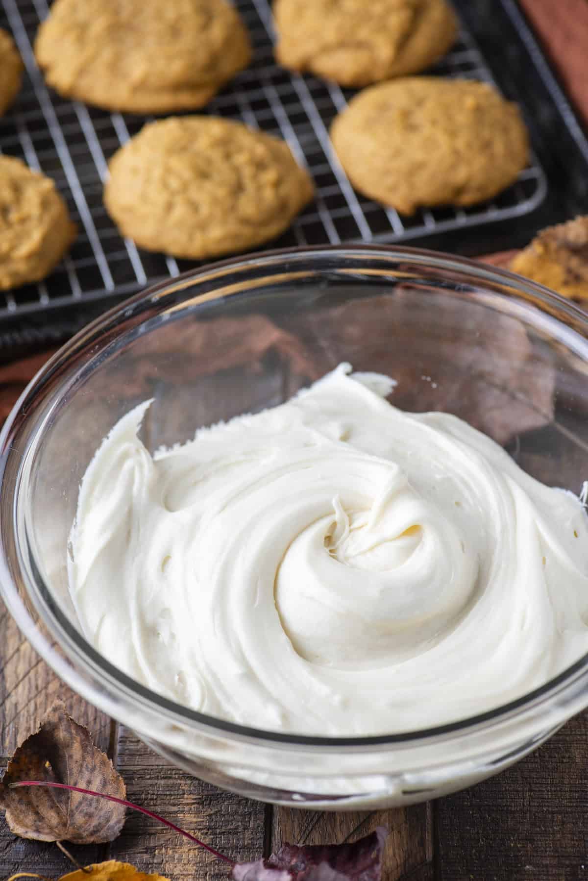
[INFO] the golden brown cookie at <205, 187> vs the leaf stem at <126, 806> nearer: The leaf stem.
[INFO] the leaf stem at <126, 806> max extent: 6cm.
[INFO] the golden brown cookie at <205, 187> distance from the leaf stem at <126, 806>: 23cm.
